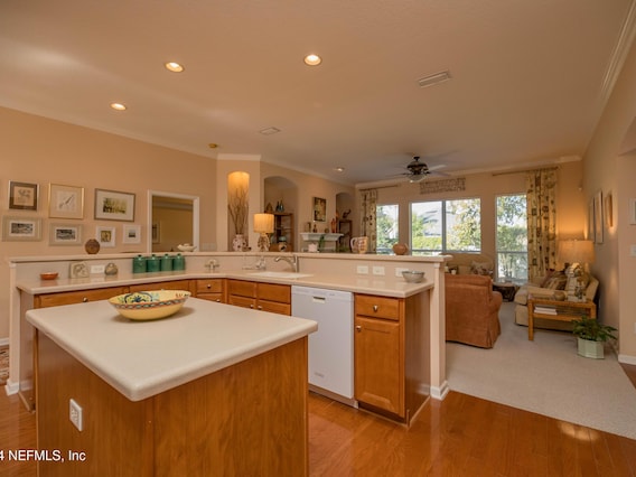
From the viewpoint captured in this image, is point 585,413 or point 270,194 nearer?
point 585,413

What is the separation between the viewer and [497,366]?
3007 mm

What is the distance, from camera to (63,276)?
2.80m

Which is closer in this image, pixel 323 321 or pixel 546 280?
pixel 323 321

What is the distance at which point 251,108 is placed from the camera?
12.3ft

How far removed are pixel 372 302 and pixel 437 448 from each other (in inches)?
37.6

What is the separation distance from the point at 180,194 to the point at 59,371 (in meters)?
4.32

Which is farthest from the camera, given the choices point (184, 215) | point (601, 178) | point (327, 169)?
point (184, 215)

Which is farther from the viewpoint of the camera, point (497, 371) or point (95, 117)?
point (95, 117)

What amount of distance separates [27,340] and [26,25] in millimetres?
2421

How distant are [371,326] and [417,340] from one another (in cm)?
39

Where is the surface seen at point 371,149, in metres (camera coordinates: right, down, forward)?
(0.97, -1.60, 5.42)

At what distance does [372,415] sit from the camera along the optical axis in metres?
2.20

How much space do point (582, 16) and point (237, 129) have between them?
3.82 meters

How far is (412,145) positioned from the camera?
513 cm

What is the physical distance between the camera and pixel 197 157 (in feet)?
17.6

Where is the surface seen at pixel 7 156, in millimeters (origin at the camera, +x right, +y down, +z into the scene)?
(-3657, -971, 3632)

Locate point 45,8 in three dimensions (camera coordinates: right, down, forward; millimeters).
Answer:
(-1925, -1629, 2175)

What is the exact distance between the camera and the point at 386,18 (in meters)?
2.20

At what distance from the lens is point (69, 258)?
9.27ft

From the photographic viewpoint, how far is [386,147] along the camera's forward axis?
17.3ft

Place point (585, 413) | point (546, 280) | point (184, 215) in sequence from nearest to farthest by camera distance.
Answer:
1. point (585, 413)
2. point (546, 280)
3. point (184, 215)

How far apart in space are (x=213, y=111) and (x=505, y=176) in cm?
609
